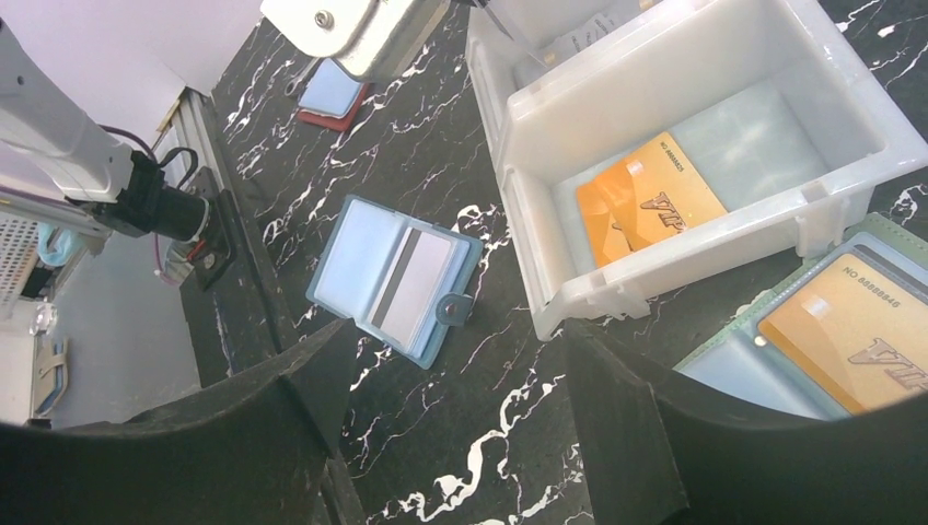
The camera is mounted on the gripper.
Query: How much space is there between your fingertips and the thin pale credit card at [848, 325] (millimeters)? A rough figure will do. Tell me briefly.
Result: I'd put it at 190 mm.
